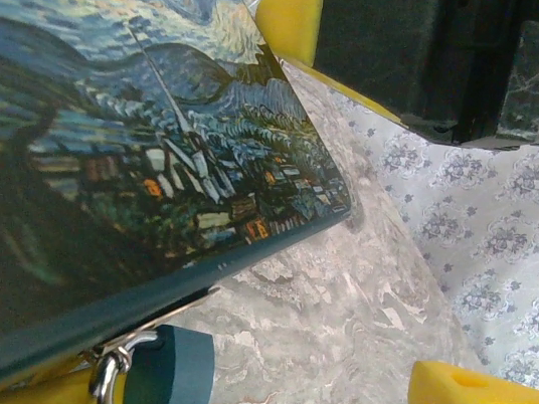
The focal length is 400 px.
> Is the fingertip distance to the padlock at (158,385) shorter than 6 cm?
Yes
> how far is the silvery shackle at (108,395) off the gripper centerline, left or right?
Left 3.0 cm
